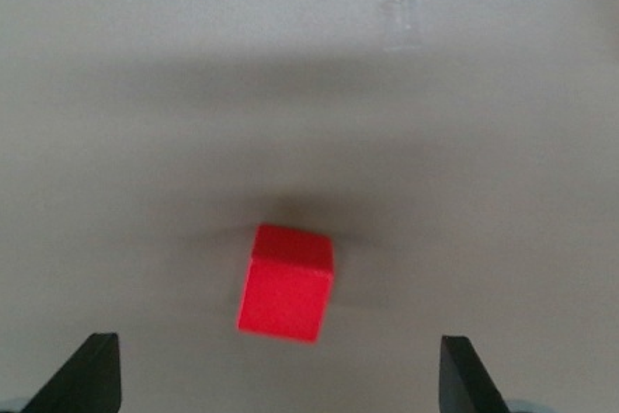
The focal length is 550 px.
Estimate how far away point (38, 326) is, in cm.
37.2
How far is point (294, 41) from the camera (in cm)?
32.4
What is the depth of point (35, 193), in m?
0.347
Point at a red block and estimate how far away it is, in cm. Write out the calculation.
Location: (291, 263)
Endpoints: (278, 336), (299, 230)
Apparent size = √((299 − 278)² + (336 − 230)²) = 108 px
Physical size ≈ 6.6 cm
Distance from the camera = focal length × physical size / apparent size = 550 × 6.6 / 108 = 33.6 cm
